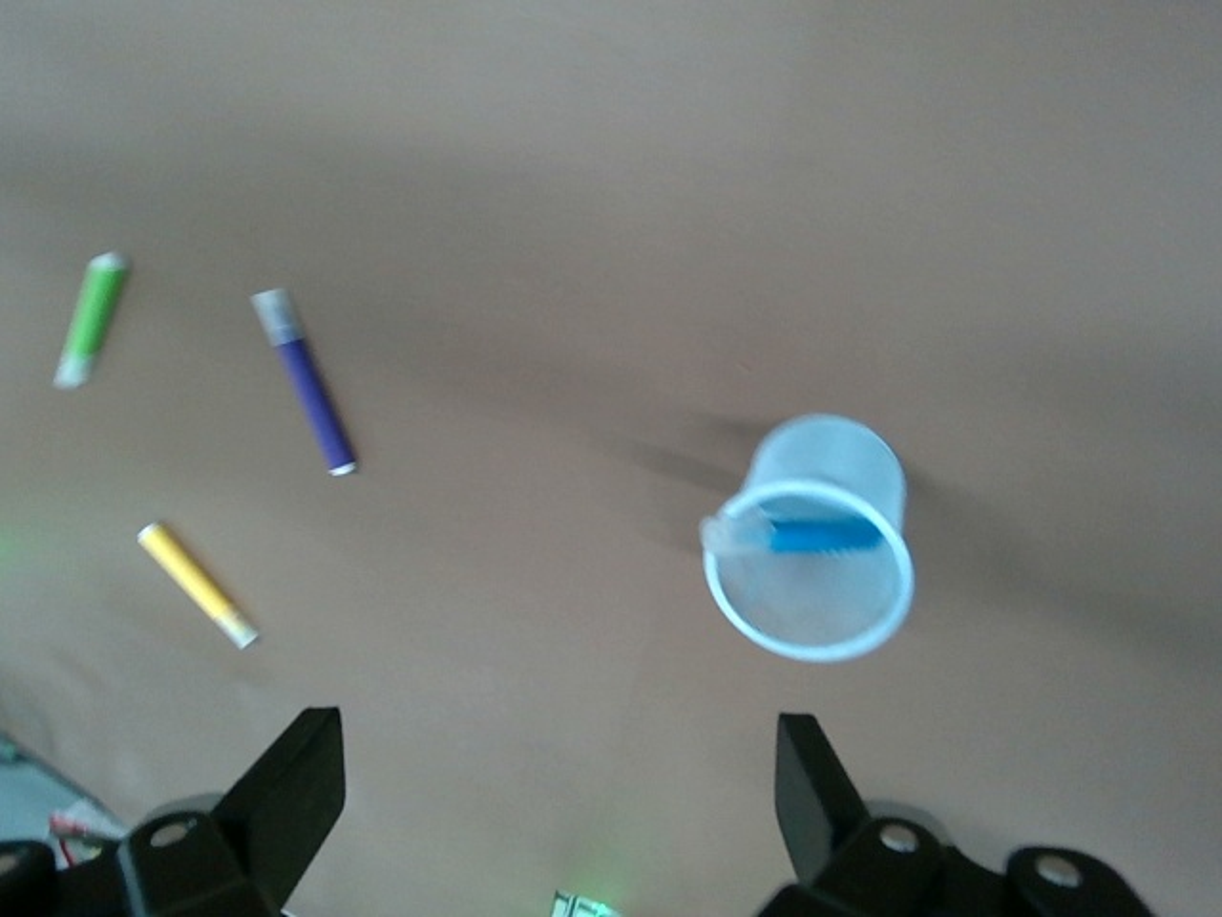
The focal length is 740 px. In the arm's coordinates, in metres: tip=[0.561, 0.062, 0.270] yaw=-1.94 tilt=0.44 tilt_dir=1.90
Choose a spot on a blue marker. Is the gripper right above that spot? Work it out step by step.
Blue marker: at (825, 532)
Going straight down, the gripper lands at: (762, 388)
Offset right in the picture ≈ 0.043 m
Offset up in the picture ≈ -0.055 m
Picture right, in the arm's axes = (cos(yaw), sin(yaw)) = (cos(-1.94), sin(-1.94)) = (-0.361, -0.933)
Picture up, in the arm's axes = (-sin(yaw), cos(yaw)) = (0.933, -0.361)
Move = offset right × picture right + offset up × picture up = 0.043 × (-0.361, -0.933) + (-0.055) × (0.933, -0.361) = (-0.067, -0.020) m
New position = tip + move = (0.561, 0.062) + (-0.067, -0.020) = (0.494, 0.042) m
Distance to move = √((-0.067)² + (-0.020)²) = 0.070 m
Lined up (within 0.02 m)? 0.070 ≥ 0.02, so no
